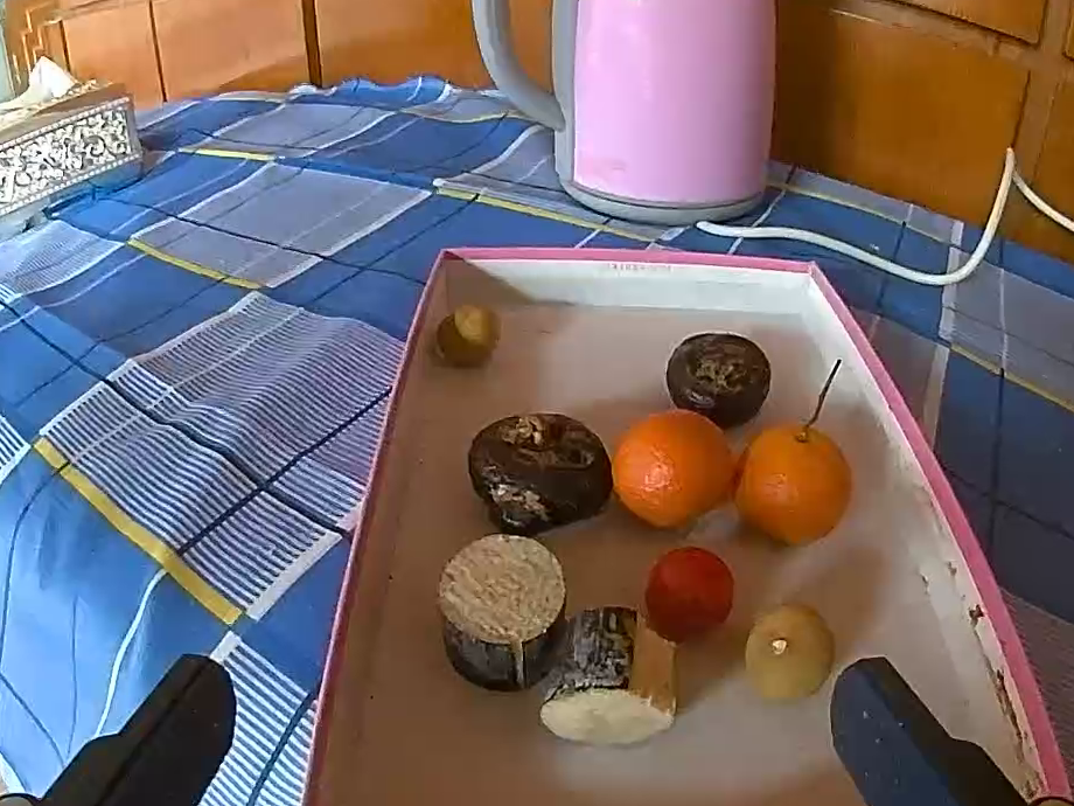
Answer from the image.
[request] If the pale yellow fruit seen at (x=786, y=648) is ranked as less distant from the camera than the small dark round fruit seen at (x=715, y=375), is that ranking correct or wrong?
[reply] correct
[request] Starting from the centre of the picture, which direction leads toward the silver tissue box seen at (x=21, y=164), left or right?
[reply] left
